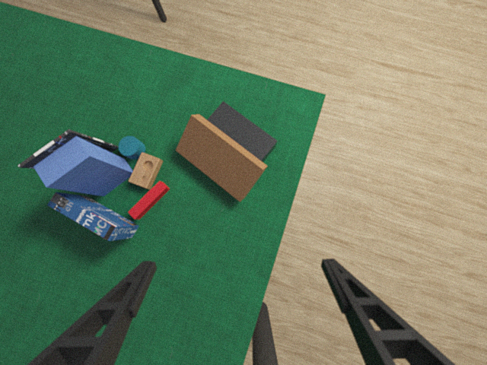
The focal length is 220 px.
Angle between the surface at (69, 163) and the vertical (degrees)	90 degrees
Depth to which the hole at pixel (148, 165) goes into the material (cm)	0.7 cm
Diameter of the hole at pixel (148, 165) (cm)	2.1 cm
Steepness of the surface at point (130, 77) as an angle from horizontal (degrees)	0 degrees
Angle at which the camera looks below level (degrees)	80 degrees
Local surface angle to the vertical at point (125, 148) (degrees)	90 degrees
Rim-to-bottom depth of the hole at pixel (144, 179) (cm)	0.3 cm
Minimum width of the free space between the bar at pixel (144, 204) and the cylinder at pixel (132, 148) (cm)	7.7 cm
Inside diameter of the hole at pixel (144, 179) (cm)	1.2 cm
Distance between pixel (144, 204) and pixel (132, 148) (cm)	11.7 cm
